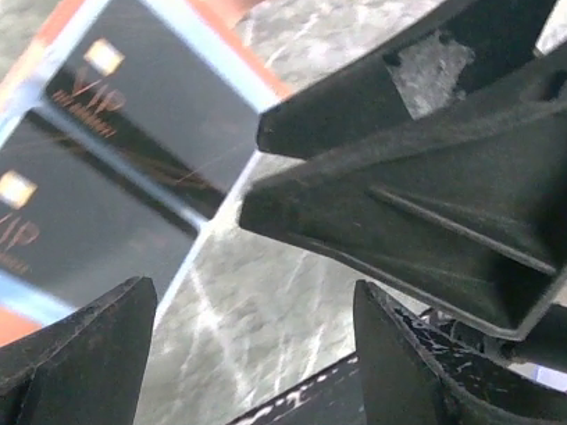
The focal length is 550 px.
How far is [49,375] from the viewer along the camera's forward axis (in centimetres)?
8.3

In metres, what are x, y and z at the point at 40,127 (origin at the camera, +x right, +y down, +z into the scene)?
(-0.088, -0.031, 0.195)

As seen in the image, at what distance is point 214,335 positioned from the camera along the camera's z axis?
10.21 inches

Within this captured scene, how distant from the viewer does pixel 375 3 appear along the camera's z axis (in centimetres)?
31.2

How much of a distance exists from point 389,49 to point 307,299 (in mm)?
167

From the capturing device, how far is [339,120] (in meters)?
0.175

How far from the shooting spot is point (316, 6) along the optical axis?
0.283m

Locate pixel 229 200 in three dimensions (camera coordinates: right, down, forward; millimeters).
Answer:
(-24, -5, 246)

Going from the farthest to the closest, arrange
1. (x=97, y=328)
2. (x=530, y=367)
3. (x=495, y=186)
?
(x=530, y=367), (x=495, y=186), (x=97, y=328)

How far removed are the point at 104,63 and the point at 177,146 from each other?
1.68 inches

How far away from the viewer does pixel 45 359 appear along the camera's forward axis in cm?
8.6

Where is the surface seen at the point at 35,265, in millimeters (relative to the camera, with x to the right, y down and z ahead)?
(-91, 20, 196)

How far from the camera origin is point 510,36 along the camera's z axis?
159mm

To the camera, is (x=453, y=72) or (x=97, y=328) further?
(x=453, y=72)

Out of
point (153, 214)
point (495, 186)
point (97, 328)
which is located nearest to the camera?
point (97, 328)

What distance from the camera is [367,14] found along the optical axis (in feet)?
1.013

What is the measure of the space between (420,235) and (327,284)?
164 millimetres

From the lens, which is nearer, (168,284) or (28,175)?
(28,175)

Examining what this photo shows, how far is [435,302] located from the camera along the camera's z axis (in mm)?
147

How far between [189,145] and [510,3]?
0.432ft

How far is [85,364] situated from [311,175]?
70mm

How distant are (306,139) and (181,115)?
2.83 inches

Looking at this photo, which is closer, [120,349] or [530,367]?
[120,349]
